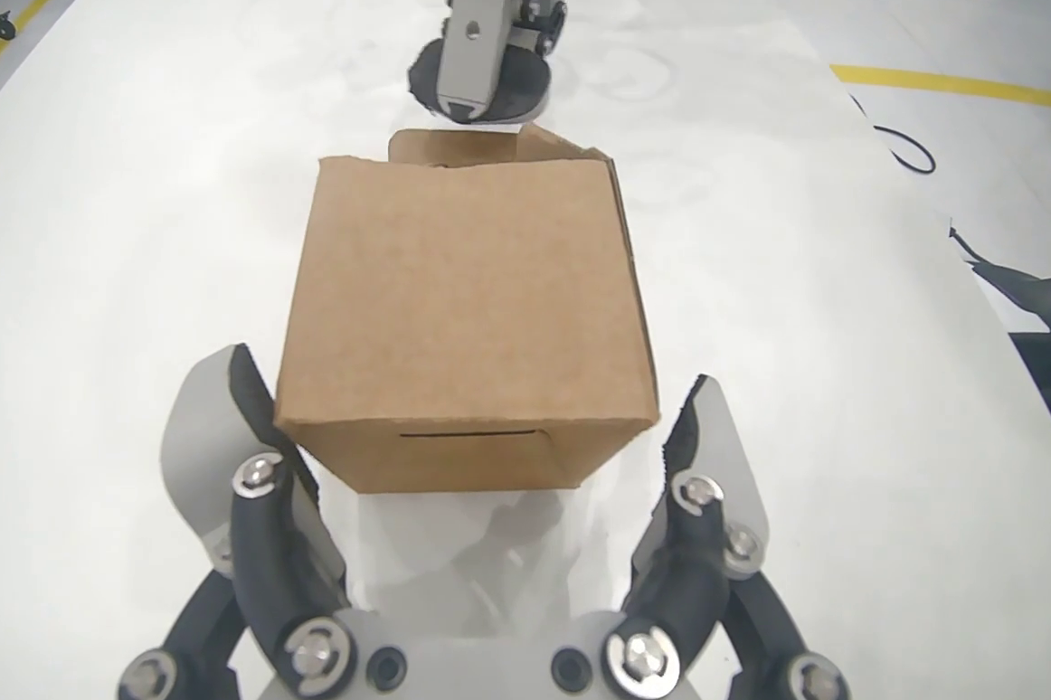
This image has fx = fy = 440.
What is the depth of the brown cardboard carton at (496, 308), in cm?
10.1
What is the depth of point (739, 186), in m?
0.235
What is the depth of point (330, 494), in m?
0.155
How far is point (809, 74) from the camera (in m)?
0.292
